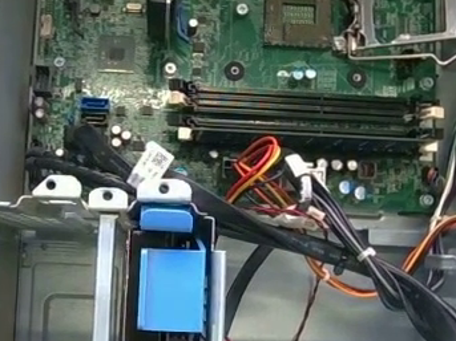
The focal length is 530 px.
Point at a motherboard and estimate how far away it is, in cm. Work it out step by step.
Position in the image: (197, 15)
Endpoints: (34, 52), (416, 55)
Apparent span = √((416 - 34)² + (55 - 52)²) = 382 px
Real span ≈ 22.5 cm
Depth = focal length · real span / apparent span = 530 · 22.5 / 382 = 31.2 cm
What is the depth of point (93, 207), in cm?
16.7
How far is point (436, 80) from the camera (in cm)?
33.1
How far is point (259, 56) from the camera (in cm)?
31.9
